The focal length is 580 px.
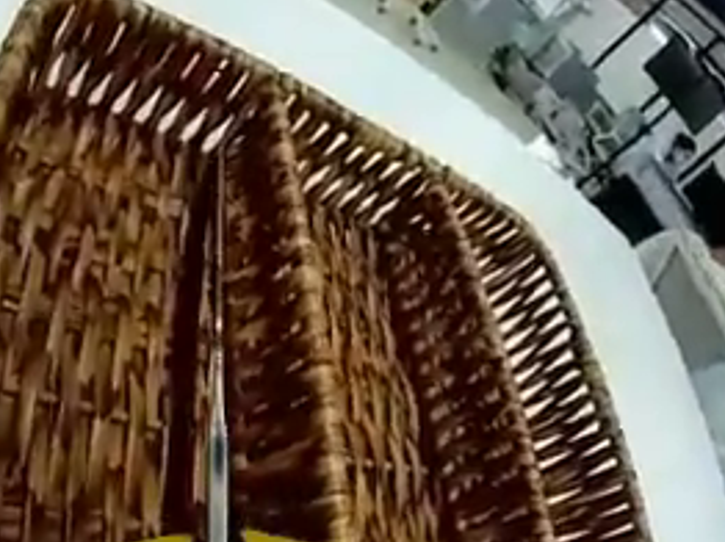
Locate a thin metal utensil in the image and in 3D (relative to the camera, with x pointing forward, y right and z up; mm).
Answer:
(214, 377), at (152, -39, -29)

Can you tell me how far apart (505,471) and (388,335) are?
0.072 metres

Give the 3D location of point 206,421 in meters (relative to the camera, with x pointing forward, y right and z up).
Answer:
(0.145, -0.040, -0.040)

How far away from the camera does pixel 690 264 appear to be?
4.599 feet

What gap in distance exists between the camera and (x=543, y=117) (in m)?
4.731

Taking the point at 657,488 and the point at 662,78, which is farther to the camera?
the point at 662,78

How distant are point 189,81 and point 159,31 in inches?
0.87

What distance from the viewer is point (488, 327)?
0.677 feet

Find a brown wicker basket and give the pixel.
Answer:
[347,377]

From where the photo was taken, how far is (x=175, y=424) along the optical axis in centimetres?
14.1

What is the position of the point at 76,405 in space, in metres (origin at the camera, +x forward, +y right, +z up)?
(0.124, -0.067, -0.033)

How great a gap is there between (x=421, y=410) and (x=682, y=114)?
13.617 feet

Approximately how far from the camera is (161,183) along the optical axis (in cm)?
18.7

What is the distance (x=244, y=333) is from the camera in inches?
6.10

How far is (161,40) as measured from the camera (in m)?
0.171

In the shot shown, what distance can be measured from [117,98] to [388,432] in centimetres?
14.9

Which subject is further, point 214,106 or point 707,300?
point 707,300

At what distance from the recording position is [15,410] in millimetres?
111

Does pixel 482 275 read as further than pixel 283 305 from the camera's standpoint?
Yes
